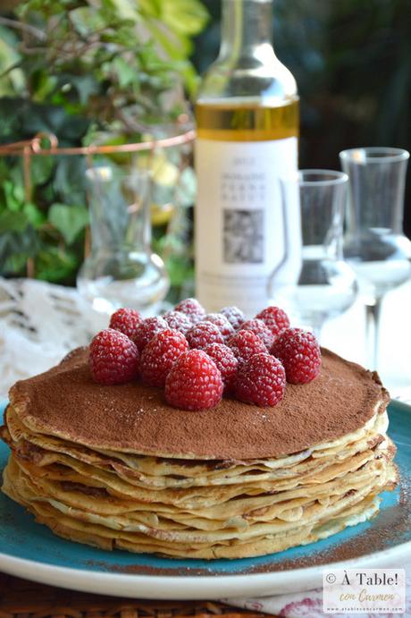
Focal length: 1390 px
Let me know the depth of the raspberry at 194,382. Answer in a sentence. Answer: That's 0.622 m.
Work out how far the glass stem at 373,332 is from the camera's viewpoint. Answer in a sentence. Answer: I'd say 0.850 m.
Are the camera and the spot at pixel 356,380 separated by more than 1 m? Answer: No.
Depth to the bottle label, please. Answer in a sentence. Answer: The depth is 0.905 m.
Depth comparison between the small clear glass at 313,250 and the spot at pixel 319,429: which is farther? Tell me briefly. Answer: Probably the small clear glass at 313,250.
